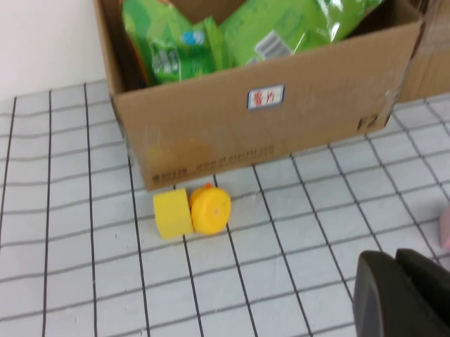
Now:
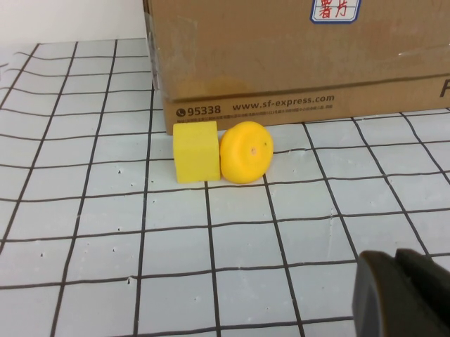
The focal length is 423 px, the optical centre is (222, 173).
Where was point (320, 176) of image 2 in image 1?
[268, 218]
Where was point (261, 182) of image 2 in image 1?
[225, 229]
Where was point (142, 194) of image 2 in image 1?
[137, 254]
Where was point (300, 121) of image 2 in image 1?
[250, 163]
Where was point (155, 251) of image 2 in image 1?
[155, 304]
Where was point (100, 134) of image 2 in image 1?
[93, 197]
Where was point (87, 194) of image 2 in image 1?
[95, 259]
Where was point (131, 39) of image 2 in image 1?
[97, 82]
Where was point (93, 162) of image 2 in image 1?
[94, 228]
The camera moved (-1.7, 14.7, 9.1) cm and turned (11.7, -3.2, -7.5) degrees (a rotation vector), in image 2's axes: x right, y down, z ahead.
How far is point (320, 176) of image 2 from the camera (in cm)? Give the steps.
Match in image 1: (268, 218)
Lens distortion: small
Without the rotation = (268, 218) rotated by (-11.7, 3.2, 7.5) degrees = (282, 317)
Disparity in y = 317 - 176 = 141 px
Pixels from centre = 317 - 173 = 144 px
Depth = (focal length * move down - pixels from centre * move ahead) / disparity = (423 * 14.7 - 144 * 9.1) / 141 = (6218.1 - 1310.4) / 141 = 4907.7 / 141 = 34.8 cm
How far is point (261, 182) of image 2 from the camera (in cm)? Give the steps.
Match in image 1: (225, 229)
Lens distortion: small
Without the rotation = (225, 229) rotated by (-11.7, 3.2, 7.5) degrees = (236, 322)
Disparity in y = 322 - 182 = 140 px
Pixels from centre = 322 - 173 = 149 px
Depth = (focal length * move down - pixels from centre * move ahead) / disparity = (423 * 14.7 - 149 * 9.1) / 140 = (6218.1 - 1355.9) / 140 = 4862.2 / 140 = 34.7 cm
